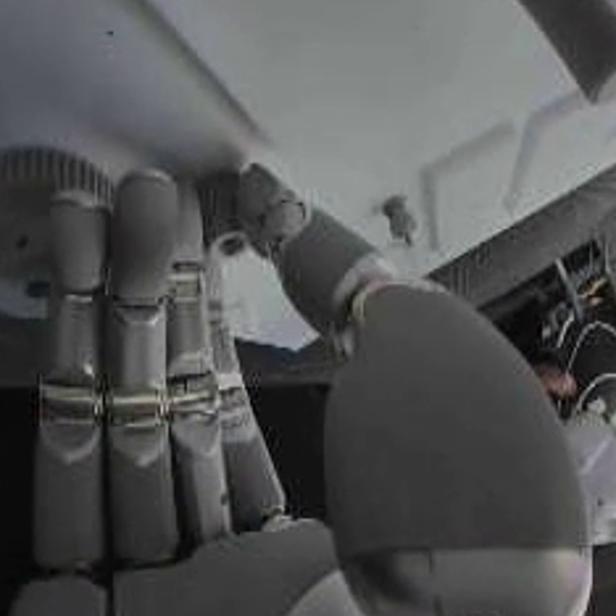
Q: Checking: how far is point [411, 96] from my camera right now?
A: 0.113 m
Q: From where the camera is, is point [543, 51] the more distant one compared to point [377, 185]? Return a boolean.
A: False
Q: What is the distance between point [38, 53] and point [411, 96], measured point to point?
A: 0.111 m
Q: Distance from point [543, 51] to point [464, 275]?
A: 0.315 m
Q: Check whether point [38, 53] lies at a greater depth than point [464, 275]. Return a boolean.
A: False
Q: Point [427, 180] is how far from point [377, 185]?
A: 0.029 m
